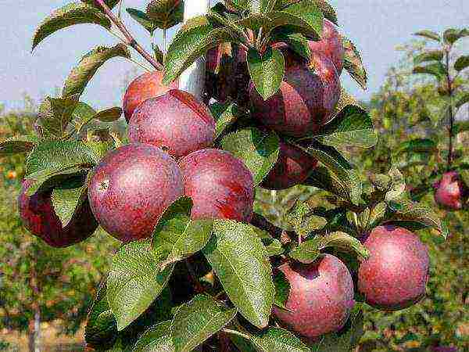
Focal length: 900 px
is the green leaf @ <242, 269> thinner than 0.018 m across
no
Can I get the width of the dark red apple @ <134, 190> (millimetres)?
78
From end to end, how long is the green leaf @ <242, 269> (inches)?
4
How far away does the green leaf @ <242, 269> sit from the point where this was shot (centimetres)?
72
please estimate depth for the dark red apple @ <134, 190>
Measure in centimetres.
72
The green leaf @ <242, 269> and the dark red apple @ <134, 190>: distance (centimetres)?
11
